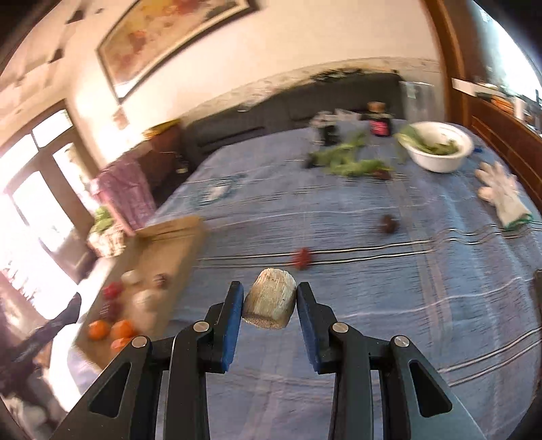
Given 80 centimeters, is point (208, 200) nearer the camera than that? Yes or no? yes
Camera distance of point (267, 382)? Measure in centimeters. approximately 15.8 centimeters
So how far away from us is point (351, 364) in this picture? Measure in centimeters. approximately 5.7 centimeters
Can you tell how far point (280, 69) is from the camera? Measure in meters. approximately 1.168 meters
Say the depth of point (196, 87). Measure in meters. approximately 1.418 meters
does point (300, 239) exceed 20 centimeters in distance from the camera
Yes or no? yes
